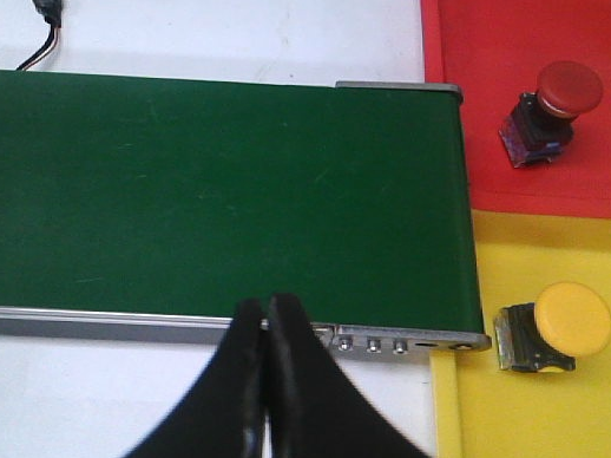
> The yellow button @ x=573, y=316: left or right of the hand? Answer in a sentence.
The yellow button @ x=573, y=316 is positioned to the gripper's right.
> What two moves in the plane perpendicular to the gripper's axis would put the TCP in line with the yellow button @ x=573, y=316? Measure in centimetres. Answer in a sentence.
The in-plane displacement from the gripper axis to the yellow button @ x=573, y=316 amounts to 15.1 cm right and 9.5 cm down.
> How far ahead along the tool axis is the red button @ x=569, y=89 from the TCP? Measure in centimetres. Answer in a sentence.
The remaining forward travel before the fingers are even with the red button @ x=569, y=89 is 25.6 cm.
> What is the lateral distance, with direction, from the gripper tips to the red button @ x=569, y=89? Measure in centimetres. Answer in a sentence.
To line the gripper up with the red button @ x=569, y=89, it needs to move 18.0 cm right.
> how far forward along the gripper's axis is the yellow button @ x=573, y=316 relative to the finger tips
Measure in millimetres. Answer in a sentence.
The remaining forward travel before the fingers are even with the yellow button @ x=573, y=316 is 156 mm.
